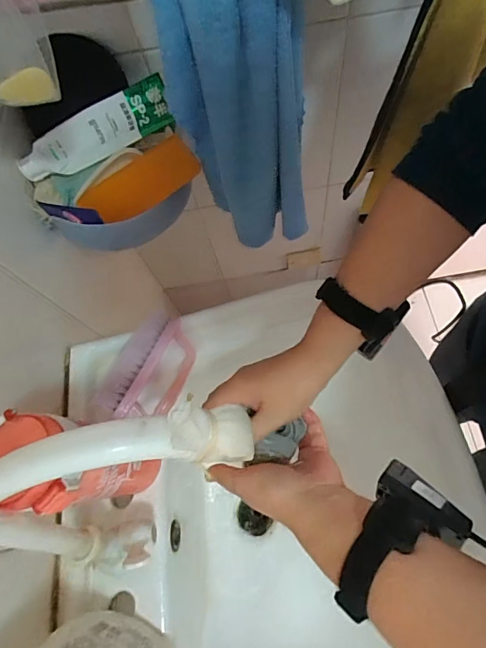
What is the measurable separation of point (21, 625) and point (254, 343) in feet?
1.108

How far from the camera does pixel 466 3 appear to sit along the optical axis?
303mm

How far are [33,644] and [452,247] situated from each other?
484 millimetres

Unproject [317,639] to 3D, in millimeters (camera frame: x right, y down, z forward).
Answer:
(88, 359, 528)

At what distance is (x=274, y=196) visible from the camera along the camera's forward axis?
0.502 meters

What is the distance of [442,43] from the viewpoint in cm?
33.3

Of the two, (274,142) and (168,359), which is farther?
(168,359)

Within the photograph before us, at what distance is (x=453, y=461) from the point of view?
49.4cm

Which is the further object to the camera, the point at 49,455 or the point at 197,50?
the point at 197,50

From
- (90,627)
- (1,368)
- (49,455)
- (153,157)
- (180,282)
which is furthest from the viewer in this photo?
(180,282)

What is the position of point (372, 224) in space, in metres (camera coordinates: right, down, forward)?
(0.108, -0.084, 0.336)

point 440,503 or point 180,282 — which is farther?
point 180,282

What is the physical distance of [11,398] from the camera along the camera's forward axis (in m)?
0.495

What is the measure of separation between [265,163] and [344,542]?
0.359 metres

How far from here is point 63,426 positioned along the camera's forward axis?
330 mm

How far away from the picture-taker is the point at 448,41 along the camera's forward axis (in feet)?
1.085

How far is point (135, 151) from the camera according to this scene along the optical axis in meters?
0.471

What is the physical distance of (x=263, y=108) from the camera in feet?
1.256

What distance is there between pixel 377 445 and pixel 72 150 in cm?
50.2

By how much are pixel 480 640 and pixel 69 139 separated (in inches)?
21.50

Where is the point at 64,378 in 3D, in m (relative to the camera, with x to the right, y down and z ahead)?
(-0.215, 0.062, 0.538)

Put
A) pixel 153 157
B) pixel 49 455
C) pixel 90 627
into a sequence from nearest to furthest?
pixel 49 455 < pixel 90 627 < pixel 153 157

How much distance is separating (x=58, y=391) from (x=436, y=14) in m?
0.551
